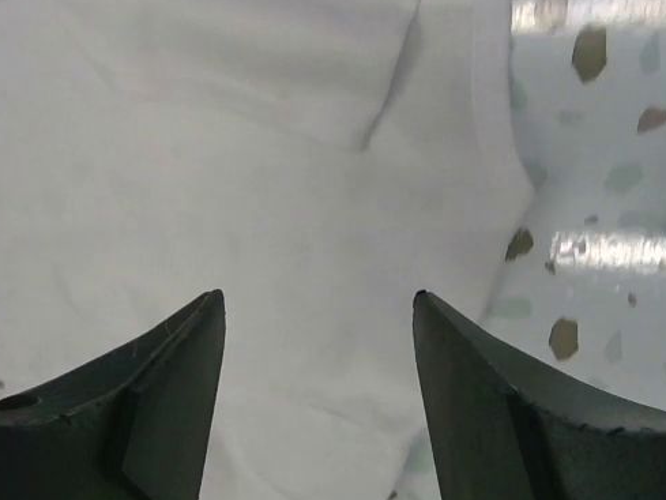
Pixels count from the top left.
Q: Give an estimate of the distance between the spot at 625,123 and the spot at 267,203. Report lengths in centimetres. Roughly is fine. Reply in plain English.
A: The 3D distance between the spot at 625,123 and the spot at 267,203 comes to 16 cm.
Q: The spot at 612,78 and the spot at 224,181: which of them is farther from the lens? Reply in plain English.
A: In this photo, of the spot at 612,78 and the spot at 224,181, the more distant one is the spot at 224,181.
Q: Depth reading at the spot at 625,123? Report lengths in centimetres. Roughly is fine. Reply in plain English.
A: Measured from the camera, the spot at 625,123 is 20 cm away.
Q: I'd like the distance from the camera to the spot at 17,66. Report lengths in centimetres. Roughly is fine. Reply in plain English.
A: The photo places the spot at 17,66 at a depth of 28 cm.
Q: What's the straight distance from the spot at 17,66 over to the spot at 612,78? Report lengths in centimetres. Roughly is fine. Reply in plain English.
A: The spot at 17,66 and the spot at 612,78 sit about 28 cm from each other.
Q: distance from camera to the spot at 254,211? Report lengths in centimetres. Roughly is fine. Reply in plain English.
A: The distance between the lens and the spot at 254,211 is 26 cm.
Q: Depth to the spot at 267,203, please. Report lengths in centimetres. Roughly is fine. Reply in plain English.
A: The photo places the spot at 267,203 at a depth of 26 cm.
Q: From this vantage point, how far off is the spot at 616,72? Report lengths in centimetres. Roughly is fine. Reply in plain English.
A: The distance between the camera and the spot at 616,72 comes out to 20 cm.
